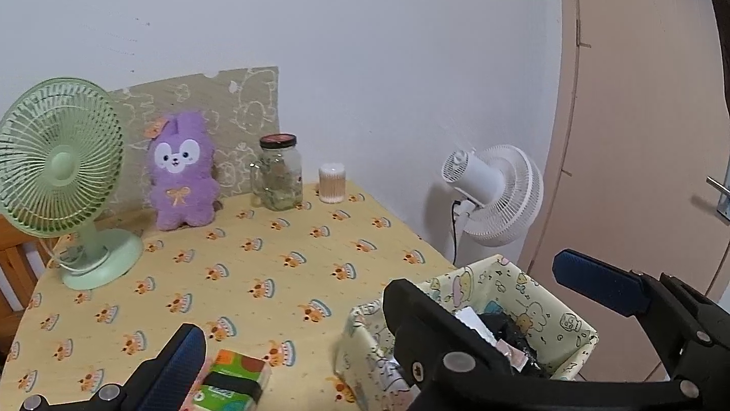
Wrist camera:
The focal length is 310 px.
Q: Picture this frame reflected across its vertical center line. On which side of the jar, right or left, does the white fan at column 499, row 183 land?
A: left
Q: From the camera's view, which side of the jar should I push, left or right, to slide it away from the green desk fan at column 79, row 169?
A: left
Q: Looking from the camera, where would a wedge on the white fan at column 499, row 183 stop it from drifting sideways into the purple plush toy, right or left?
A: left
Q: Under the convention that brightness falls off with distance from the lens in a depth image, which object shows up more brightly, the green desk fan at column 79, row 169 or the purple plush toy?
A: the green desk fan
Q: To slide the green desk fan at column 79, row 169 to the nearest side edge of the photo, which way should it move, right or left?
A: left
